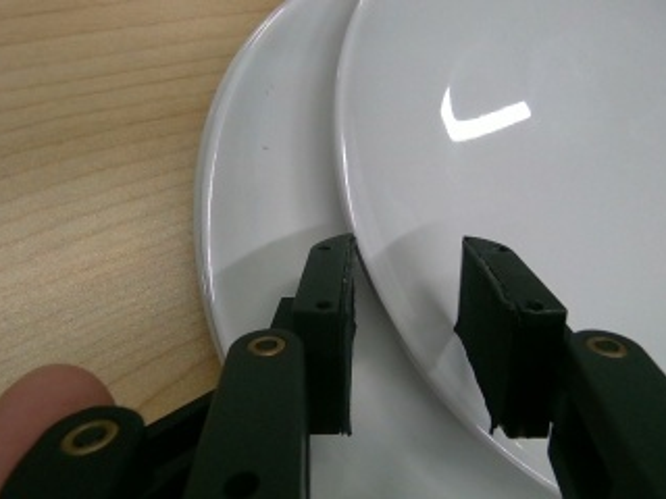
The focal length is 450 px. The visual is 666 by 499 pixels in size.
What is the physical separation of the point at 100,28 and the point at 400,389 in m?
0.127

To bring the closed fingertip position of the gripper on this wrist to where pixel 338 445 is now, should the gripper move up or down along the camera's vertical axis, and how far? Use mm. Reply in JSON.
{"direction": "down", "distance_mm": 32}

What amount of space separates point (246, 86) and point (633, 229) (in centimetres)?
12.9

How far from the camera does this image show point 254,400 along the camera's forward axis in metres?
0.059

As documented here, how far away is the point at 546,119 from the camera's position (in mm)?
148

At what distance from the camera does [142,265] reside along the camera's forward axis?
0.115 meters

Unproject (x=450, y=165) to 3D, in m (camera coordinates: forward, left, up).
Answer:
(0.125, -0.033, 0.024)

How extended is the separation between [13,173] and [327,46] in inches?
3.31

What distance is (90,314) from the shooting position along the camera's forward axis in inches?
4.27

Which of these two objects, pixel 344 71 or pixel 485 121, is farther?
pixel 485 121

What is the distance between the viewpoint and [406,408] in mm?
93

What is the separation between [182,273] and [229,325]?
0.026 metres

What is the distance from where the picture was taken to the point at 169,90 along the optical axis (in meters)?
0.131

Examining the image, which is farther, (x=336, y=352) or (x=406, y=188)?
(x=406, y=188)

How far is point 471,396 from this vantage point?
0.093 meters

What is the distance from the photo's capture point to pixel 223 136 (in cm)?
10.5

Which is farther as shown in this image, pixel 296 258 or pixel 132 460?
pixel 296 258

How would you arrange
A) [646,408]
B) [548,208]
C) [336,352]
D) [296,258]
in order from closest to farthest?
[646,408], [336,352], [296,258], [548,208]

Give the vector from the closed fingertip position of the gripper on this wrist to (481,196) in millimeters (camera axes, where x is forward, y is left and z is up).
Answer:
(13, -24, 23)

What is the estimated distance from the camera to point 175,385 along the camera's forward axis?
109 millimetres

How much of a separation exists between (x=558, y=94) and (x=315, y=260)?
121mm

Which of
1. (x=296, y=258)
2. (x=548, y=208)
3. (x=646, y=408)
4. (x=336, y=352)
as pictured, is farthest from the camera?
(x=548, y=208)

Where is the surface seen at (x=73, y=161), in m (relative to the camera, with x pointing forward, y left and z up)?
(0.118, 0.065, 0.022)

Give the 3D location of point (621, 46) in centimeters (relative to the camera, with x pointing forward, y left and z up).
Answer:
(16.5, -11.1, 7.8)

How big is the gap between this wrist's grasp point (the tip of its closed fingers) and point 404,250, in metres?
0.010

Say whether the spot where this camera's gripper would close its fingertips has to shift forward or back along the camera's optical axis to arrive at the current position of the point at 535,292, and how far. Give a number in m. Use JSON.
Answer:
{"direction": "back", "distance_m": 0.039}
